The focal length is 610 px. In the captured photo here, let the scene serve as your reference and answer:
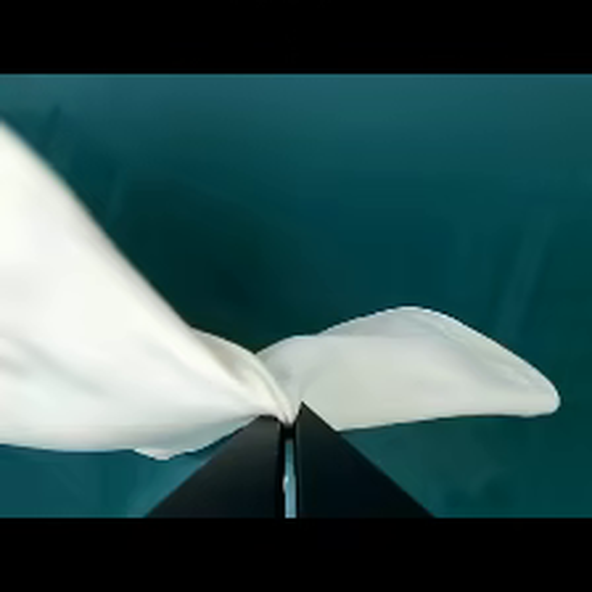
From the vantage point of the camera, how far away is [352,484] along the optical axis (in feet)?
0.37

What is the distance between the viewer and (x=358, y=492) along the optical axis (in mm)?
110

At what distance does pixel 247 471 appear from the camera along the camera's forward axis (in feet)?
0.40
